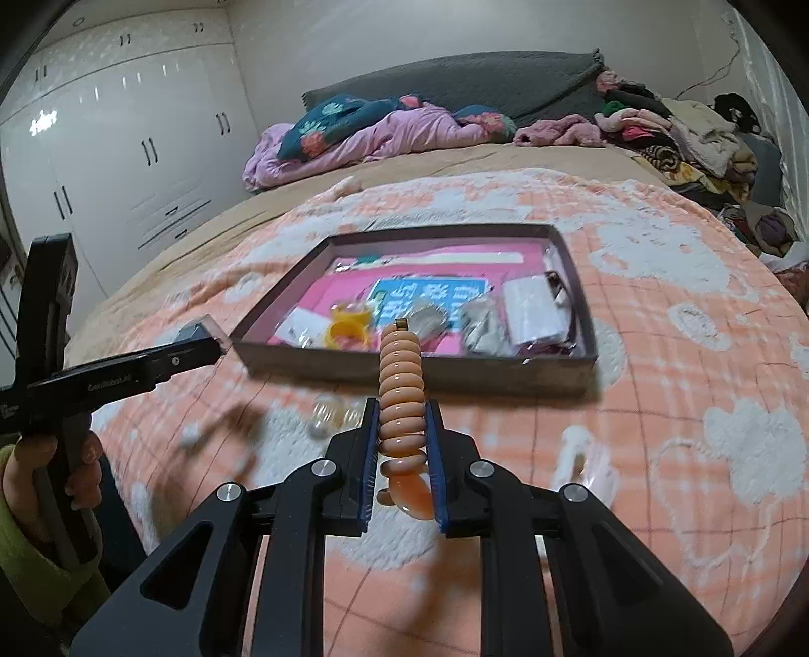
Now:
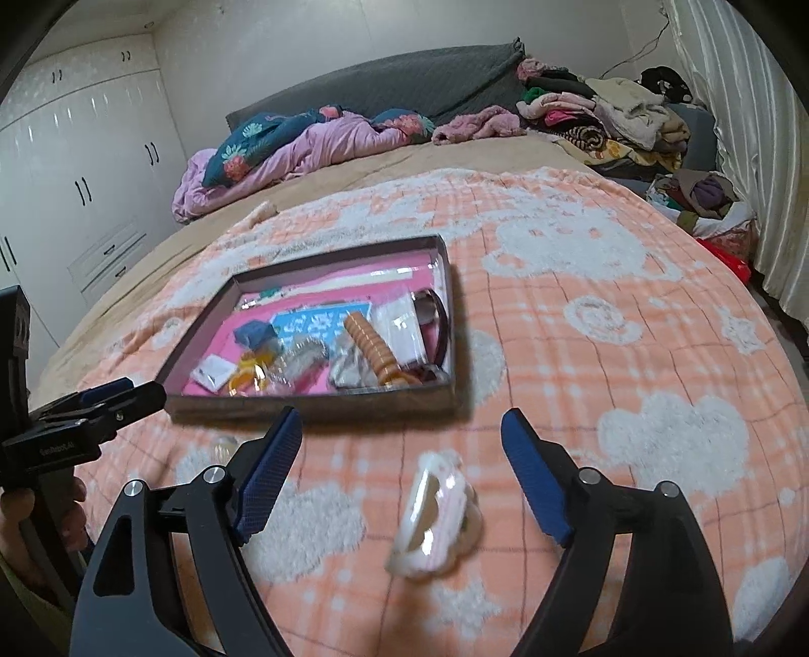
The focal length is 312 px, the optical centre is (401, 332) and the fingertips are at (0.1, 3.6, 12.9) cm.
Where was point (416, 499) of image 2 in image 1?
[564, 475]
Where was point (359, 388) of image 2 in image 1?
[496, 357]
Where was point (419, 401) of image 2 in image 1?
[562, 376]
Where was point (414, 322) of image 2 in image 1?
[550, 300]
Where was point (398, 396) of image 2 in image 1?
[545, 368]
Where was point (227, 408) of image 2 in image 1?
[325, 366]
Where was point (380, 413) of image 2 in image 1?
[515, 385]
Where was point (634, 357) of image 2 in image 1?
[727, 364]
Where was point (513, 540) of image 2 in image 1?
[640, 520]
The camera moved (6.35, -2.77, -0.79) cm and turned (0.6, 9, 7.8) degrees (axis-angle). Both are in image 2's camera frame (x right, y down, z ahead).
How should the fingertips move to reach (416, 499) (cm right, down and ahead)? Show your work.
In image 1: (564, 475)
Lens distortion: too large to triangulate
Depth by eye ≈ 15.2 cm
Right of the camera ≈ 0.8 cm
Down from the camera ≈ 9.1 cm
From the fingertips = (right, down, depth) - fingertips = (0.8, 9.1, 15.2) - (0.1, 3.6, 12.9) = (0.7, 5.5, 2.3) cm
Between the fingers? no
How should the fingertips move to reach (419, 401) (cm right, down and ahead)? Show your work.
In image 1: (562, 376)
Lens distortion: too large to triangulate
Depth by eye ≈ 19.8 cm
Right of the camera = (x - centre x) × depth / focal length = (419 - 401) × 19.8 / 312 = 1.1 cm
Down from the camera = (y - centre y) × depth / focal length = (401 - 332) × 19.8 / 312 = 4.4 cm
From the fingertips = (right, down, depth) - fingertips = (1.1, 4.4, 19.8) - (0.1, 3.6, 12.9) = (1.0, 0.8, 6.9) cm
Between the fingers? no
